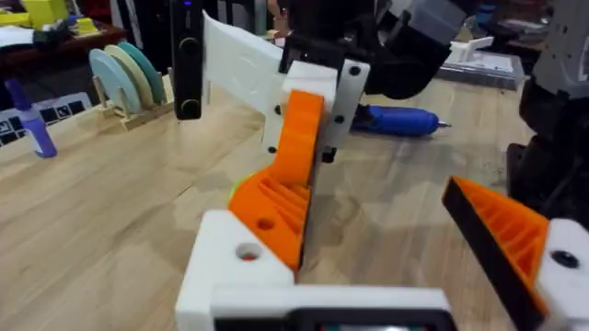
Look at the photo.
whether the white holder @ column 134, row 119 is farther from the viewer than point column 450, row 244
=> yes
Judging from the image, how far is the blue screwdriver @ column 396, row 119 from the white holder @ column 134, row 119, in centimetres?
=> 43.8 centimeters
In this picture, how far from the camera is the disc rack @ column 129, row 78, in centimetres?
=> 53.2 centimeters
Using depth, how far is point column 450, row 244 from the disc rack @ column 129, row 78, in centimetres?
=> 51.7 centimeters
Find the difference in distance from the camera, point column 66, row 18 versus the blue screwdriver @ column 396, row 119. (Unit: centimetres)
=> 81.1 centimeters
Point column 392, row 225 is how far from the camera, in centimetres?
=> 40.2 centimeters
